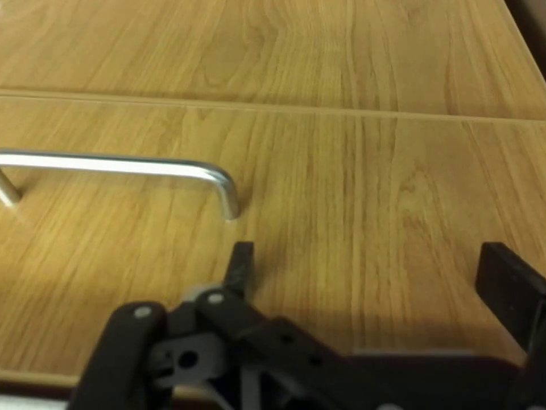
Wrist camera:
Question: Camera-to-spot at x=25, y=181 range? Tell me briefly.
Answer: 20.3 cm.

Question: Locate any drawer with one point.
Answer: x=342, y=188

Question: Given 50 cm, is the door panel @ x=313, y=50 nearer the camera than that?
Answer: yes

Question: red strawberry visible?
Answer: no

